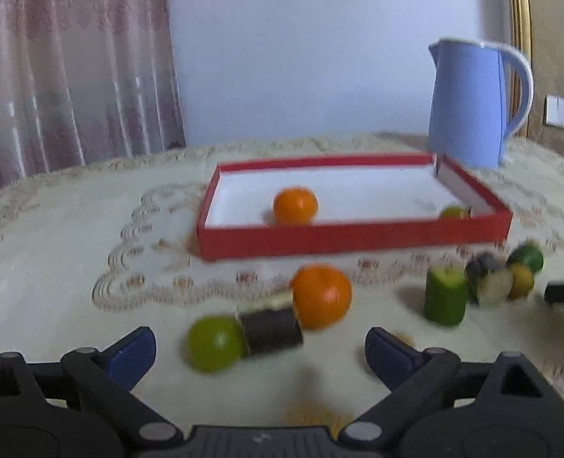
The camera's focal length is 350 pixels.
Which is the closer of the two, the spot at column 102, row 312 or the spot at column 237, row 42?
spot at column 102, row 312
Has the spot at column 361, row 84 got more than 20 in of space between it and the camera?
yes
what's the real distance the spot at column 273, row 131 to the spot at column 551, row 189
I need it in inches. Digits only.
38.3
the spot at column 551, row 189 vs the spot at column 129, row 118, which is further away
spot at column 129, row 118
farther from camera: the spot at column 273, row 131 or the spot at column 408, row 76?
spot at column 273, row 131
